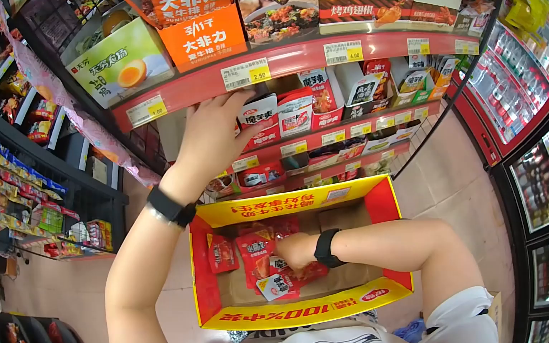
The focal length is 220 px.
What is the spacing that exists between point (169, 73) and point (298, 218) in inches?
16.45

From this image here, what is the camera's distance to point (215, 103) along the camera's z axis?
0.259 meters

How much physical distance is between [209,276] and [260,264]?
6.46 inches

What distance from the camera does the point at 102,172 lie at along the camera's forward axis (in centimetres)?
108.3

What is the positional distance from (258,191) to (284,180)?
0.088 metres

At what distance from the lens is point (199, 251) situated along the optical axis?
32.6 cm

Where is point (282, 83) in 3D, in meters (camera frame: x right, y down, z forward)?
(0.024, -0.227, 0.538)

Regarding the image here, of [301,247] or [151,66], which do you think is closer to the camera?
[151,66]

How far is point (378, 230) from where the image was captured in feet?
0.920

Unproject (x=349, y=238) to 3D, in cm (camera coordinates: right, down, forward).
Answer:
(10.8, 9.6, 29.1)

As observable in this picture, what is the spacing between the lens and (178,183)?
0.763 ft

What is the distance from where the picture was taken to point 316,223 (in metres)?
0.505

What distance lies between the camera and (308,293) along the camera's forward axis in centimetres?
44.8

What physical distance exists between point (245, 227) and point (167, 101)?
0.342m

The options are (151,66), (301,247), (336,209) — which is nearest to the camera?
(151,66)

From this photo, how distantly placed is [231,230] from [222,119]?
1.058 feet

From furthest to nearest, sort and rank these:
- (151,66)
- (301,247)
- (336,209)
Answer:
(336,209), (301,247), (151,66)

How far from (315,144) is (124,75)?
40.7 cm

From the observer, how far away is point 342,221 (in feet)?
1.629

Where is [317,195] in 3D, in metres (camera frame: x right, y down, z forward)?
(0.072, 0.040, 0.362)

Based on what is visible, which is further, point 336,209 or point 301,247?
point 336,209

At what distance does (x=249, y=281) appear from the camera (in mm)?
461
